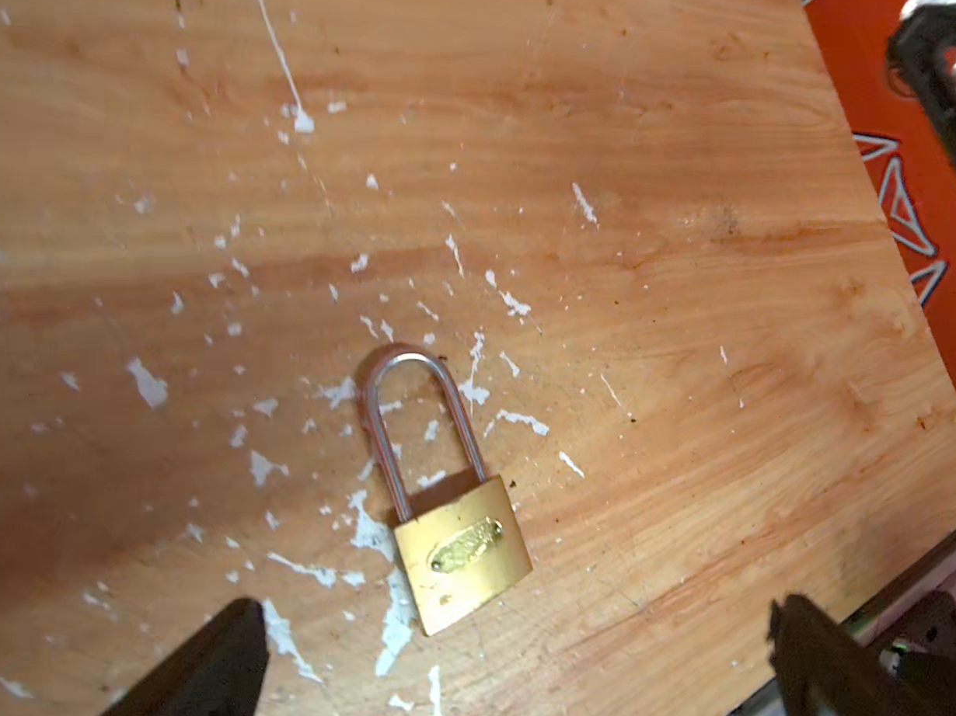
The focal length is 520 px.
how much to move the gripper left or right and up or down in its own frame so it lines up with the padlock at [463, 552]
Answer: It's 2.1 centimeters left and 10.2 centimeters down.
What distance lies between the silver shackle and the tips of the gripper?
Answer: I estimate 17.7 centimeters.
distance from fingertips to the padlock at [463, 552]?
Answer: Roughly 14.9 centimeters.
